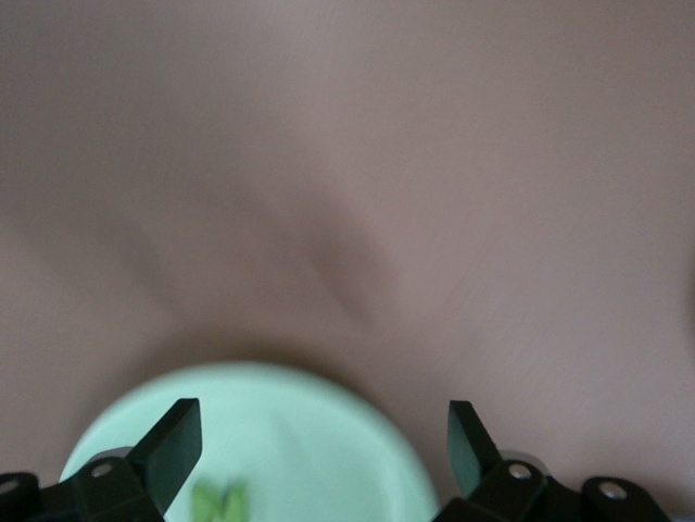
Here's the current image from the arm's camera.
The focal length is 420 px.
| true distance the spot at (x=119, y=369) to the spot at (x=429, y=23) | 9 inches |
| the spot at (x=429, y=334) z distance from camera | 9 inches |
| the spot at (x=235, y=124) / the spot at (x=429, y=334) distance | 6 inches |
